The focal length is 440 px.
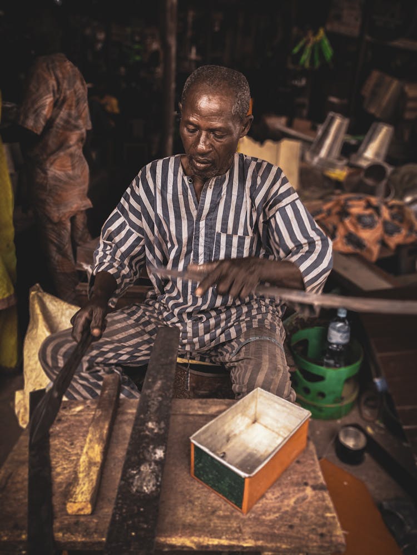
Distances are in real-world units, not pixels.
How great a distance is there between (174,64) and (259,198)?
1.88 metres

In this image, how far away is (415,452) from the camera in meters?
2.72

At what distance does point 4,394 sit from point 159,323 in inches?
79.6

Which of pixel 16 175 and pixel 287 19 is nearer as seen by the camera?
pixel 16 175

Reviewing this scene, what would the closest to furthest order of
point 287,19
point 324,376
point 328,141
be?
point 324,376 < point 328,141 < point 287,19

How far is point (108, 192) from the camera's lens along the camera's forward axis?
5039mm

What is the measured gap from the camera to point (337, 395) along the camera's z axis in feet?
11.1

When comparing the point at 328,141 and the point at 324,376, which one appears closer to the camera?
the point at 324,376

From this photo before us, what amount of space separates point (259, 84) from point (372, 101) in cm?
186

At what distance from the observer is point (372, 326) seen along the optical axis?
339 cm

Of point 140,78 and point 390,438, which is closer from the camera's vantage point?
point 390,438

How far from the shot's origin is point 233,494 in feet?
4.28

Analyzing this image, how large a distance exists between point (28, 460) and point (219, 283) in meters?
0.86

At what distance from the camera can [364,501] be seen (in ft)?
9.40

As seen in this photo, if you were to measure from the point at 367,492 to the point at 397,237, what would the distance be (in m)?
2.54

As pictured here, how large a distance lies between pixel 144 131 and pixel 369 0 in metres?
3.55

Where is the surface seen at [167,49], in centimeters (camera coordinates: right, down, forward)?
(-30, -163, 318)

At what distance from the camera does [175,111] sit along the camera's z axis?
73.5 inches

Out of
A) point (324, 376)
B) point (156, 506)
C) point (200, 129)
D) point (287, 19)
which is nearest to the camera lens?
point (156, 506)

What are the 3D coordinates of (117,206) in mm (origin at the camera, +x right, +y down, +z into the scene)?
(-410, -320, 1993)

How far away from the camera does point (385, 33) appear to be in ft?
17.6

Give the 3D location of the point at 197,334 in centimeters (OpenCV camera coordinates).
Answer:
(-5, 25, 198)

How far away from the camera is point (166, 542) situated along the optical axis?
1244 mm
